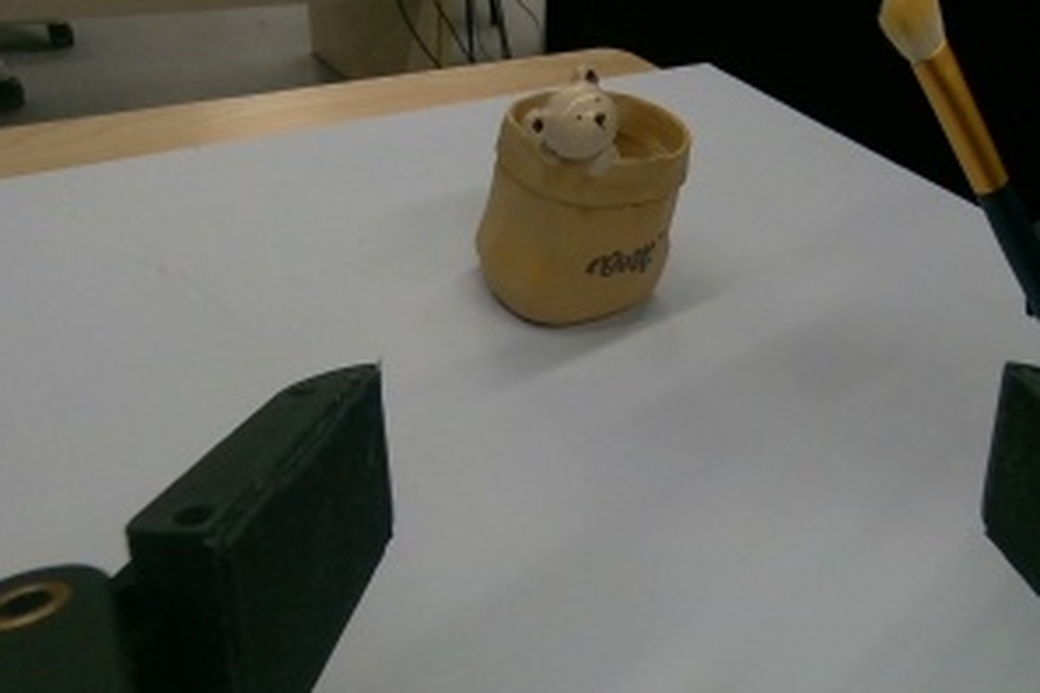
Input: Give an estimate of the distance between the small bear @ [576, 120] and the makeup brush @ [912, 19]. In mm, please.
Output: approx. 136 mm
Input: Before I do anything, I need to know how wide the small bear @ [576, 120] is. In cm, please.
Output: approx. 3.0 cm
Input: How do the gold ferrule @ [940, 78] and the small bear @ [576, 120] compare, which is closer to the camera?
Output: the gold ferrule
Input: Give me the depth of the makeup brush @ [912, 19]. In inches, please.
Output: approx. 5.8 in
